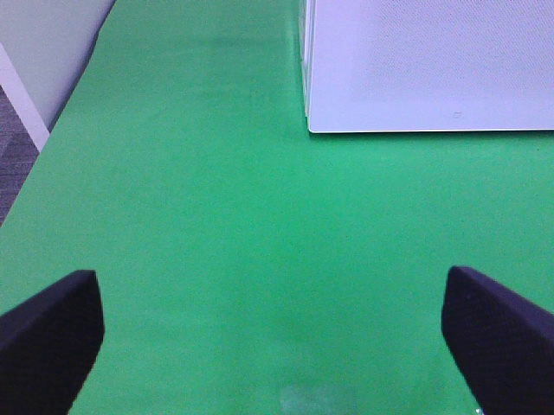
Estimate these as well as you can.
Measured from the camera, the closer of the spot at pixel (447, 320) and the spot at pixel (313, 74) is the spot at pixel (447, 320).
Checking the spot at pixel (485, 392) against the spot at pixel (325, 230), the one with less depth is the spot at pixel (485, 392).
The camera sees the spot at pixel (286, 242) at a depth of forty-four centimetres.
The spot at pixel (183, 21) has a depth from the camera of seventy-seven centimetres.
The Euclidean distance from the spot at pixel (313, 74) to the spot at pixel (447, 320) measures thirty-eight centimetres.
Seen from the camera, the spot at pixel (280, 157) lies at a depth of fifty-three centimetres.
